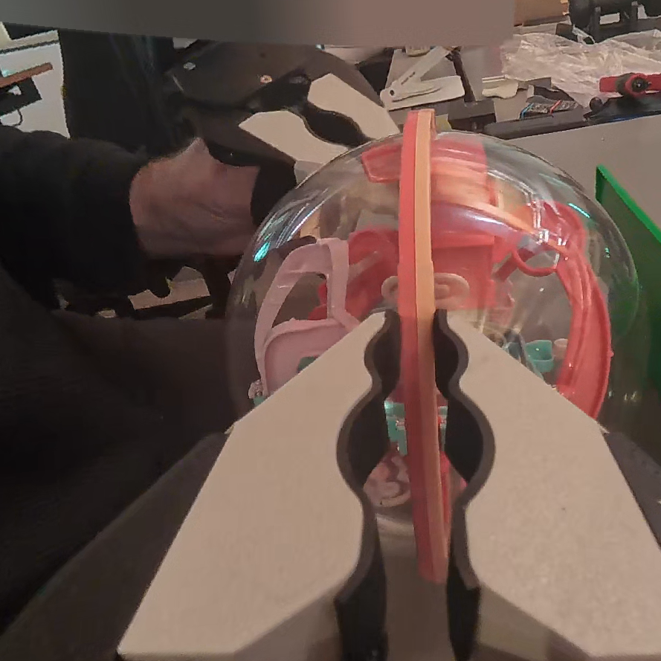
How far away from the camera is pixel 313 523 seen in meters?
0.078

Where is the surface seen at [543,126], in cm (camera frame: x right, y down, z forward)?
(28.3, -26.1, 76.5)

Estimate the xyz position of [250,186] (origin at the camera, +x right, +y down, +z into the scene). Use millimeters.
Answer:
(-38, -75, 337)

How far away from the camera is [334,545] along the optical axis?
74 mm

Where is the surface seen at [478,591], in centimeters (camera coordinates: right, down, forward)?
(1.8, 3.1, 6.6)

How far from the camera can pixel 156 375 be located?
1.527 ft

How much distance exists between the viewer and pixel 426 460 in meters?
0.142

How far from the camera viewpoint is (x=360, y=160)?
18.8 cm

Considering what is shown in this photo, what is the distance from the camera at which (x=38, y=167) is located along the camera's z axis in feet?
1.306

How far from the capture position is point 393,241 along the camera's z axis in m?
0.167

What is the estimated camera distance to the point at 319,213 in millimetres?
181

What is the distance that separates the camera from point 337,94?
1.071 ft
